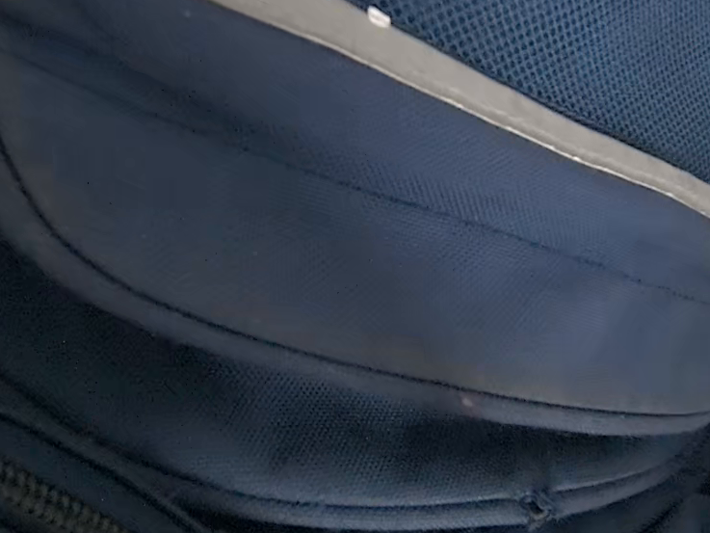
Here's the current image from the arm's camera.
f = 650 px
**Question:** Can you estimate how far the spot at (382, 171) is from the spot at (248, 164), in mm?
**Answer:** 23 mm.

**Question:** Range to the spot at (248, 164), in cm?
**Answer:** 11 cm.

